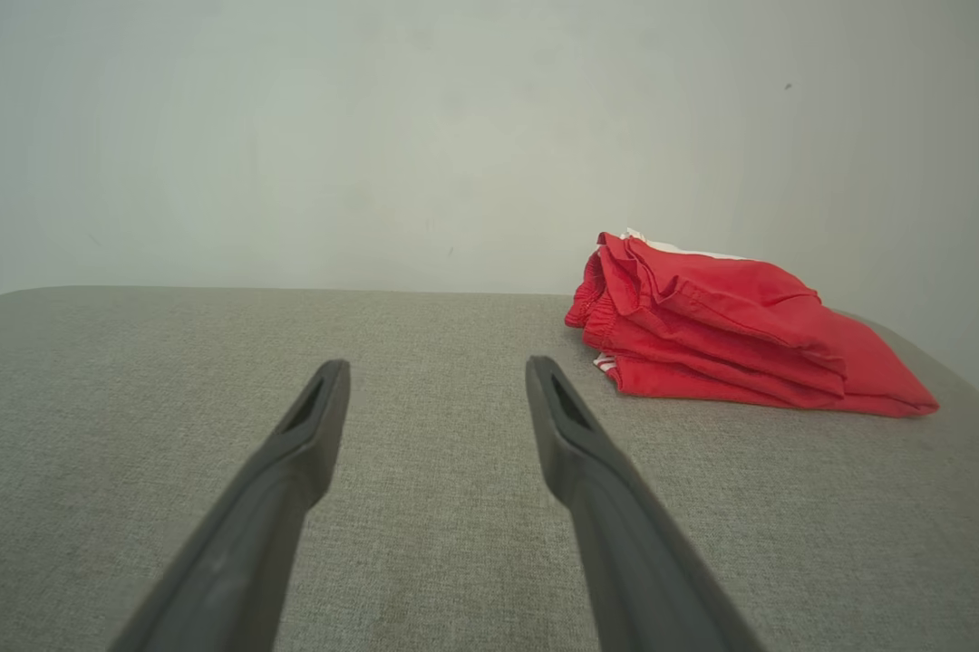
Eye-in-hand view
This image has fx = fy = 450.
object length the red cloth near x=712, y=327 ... 21.4 cm
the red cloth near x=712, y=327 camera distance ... 26.9 cm
